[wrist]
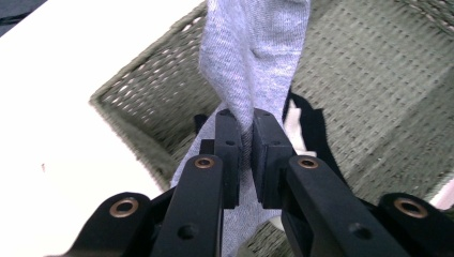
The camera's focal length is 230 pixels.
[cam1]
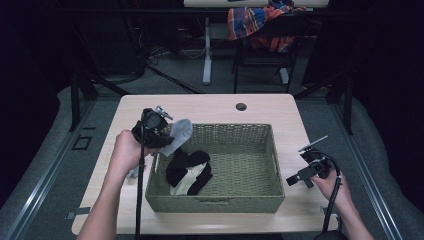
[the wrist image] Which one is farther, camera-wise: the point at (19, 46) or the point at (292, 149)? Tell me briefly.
The farther one is the point at (19, 46).
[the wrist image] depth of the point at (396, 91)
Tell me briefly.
I'd say 29.3 centimetres.
